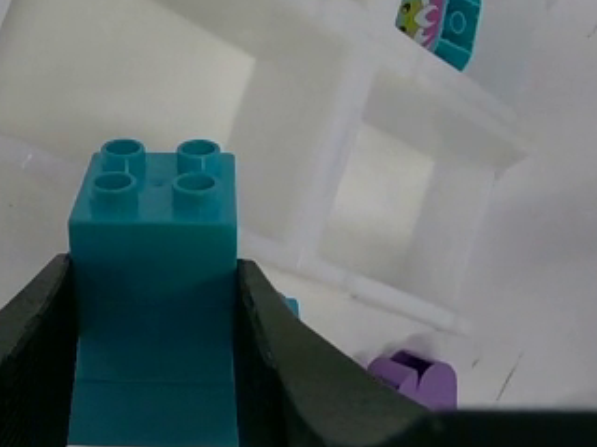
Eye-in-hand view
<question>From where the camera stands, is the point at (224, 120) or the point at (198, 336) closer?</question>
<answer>the point at (198, 336)</answer>
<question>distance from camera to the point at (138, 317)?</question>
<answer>about 14.3 cm</answer>
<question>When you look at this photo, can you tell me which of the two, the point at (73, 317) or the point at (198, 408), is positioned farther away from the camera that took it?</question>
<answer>the point at (198, 408)</answer>
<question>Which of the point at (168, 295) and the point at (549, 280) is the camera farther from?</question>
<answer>the point at (549, 280)</answer>
